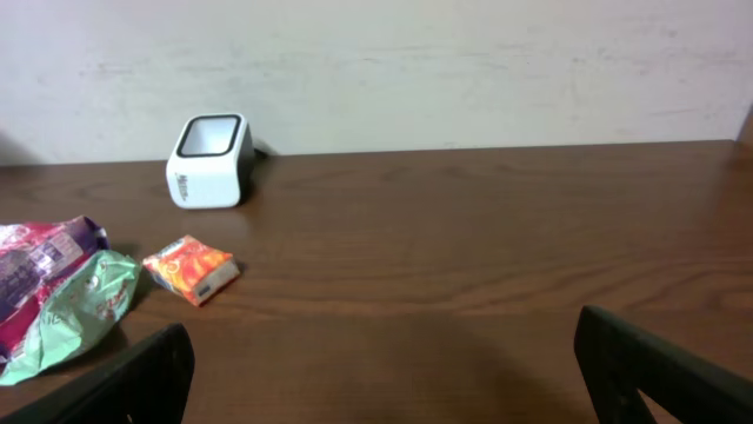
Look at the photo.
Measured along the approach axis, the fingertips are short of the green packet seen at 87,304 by 17.2 centimeters.
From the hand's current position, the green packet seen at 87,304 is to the left.
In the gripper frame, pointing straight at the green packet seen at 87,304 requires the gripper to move down.
